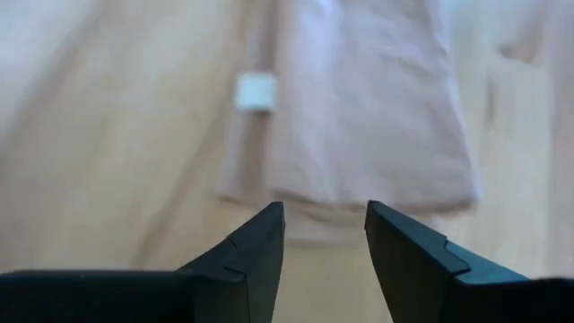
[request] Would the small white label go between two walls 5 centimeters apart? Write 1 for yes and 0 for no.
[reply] 1
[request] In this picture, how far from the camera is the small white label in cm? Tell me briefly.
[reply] 18.5 centimeters.
